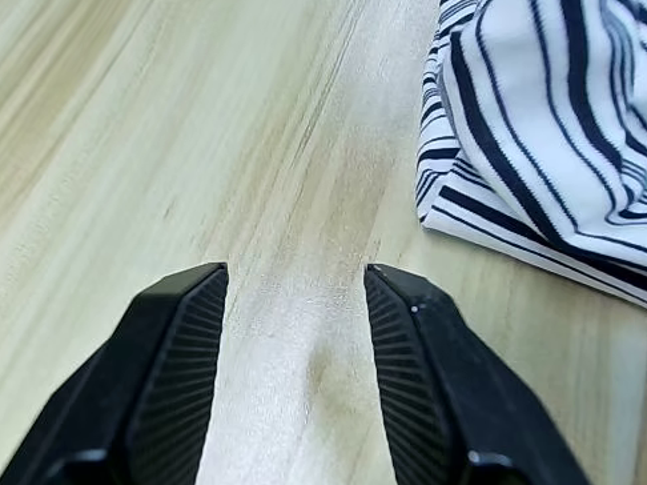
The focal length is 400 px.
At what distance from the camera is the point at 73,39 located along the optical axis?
0.21 m

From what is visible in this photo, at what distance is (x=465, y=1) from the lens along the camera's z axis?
0.17 metres

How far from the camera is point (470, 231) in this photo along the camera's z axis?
130 mm

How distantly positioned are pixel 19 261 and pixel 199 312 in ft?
0.43

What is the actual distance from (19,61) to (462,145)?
0.755ft

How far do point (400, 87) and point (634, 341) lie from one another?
0.379 ft

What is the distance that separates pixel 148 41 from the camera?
201mm

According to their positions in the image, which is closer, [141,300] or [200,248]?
[141,300]

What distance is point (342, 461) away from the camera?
11.2cm

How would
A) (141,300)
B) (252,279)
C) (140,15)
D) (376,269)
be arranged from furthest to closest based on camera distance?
(140,15)
(252,279)
(376,269)
(141,300)

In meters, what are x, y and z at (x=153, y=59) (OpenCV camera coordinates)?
(-0.082, -0.088, 0.195)

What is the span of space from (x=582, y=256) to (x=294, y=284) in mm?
87

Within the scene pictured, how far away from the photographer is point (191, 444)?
69mm

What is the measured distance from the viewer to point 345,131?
0.523 ft

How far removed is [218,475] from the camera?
116 mm

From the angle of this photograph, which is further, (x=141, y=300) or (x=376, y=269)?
(x=376, y=269)

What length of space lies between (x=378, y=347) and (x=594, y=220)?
0.248 ft

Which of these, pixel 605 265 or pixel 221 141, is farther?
pixel 221 141

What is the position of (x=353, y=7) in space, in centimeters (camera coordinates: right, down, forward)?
(1.3, -10.6, 18.6)

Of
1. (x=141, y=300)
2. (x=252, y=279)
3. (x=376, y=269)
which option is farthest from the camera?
(x=252, y=279)

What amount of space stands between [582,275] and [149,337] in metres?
0.12

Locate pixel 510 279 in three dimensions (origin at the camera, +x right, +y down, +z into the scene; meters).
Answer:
(0.057, 0.011, 0.124)

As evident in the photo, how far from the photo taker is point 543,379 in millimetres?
114
